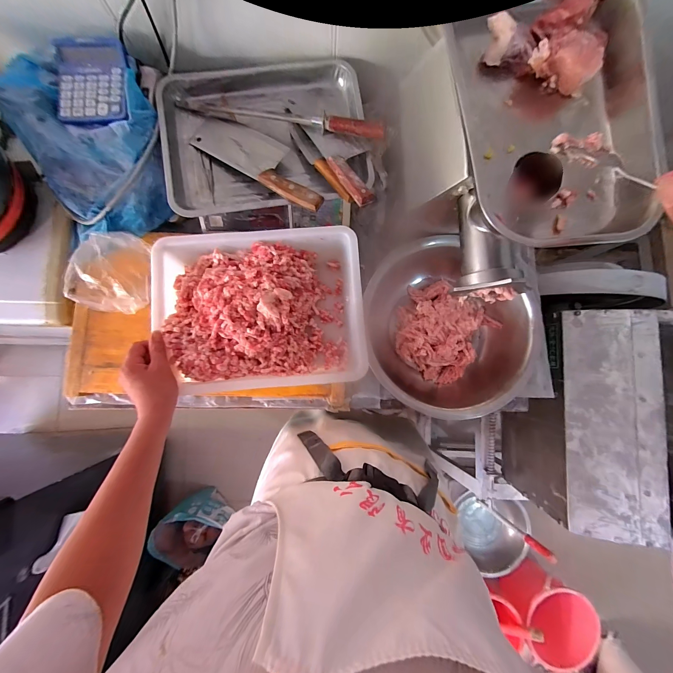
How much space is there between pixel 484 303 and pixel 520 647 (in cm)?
152.4

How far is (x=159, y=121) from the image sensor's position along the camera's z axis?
555 millimetres

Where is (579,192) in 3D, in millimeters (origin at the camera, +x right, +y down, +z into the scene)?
(274, -162, 326)

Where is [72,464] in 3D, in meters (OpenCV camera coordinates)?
(-1.060, 0.515, 1.165)

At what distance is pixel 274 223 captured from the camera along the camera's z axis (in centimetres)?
65.9

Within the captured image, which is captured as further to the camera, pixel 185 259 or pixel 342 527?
pixel 185 259

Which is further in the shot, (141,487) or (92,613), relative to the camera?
(141,487)

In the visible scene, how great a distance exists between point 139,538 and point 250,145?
0.690 meters

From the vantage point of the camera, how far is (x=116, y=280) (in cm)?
56.1

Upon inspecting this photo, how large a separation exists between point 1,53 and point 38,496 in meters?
0.997

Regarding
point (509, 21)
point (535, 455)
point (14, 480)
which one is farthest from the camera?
point (14, 480)

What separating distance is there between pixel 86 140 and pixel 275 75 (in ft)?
1.284

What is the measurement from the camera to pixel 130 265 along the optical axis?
1.915ft

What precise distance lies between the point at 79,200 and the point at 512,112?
2.574 ft

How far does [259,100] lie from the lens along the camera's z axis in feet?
1.953

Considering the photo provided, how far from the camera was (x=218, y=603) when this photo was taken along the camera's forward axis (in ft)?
0.709

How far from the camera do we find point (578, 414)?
69.3 cm

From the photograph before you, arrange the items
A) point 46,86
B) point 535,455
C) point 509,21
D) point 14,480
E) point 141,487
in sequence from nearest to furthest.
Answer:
1. point 509,21
2. point 141,487
3. point 46,86
4. point 535,455
5. point 14,480

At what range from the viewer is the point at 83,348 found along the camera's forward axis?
61.7 centimetres

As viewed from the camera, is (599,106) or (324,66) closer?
(599,106)

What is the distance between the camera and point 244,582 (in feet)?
0.756

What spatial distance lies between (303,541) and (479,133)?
45.4cm

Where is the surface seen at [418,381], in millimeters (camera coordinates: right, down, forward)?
(194, 107, 684)
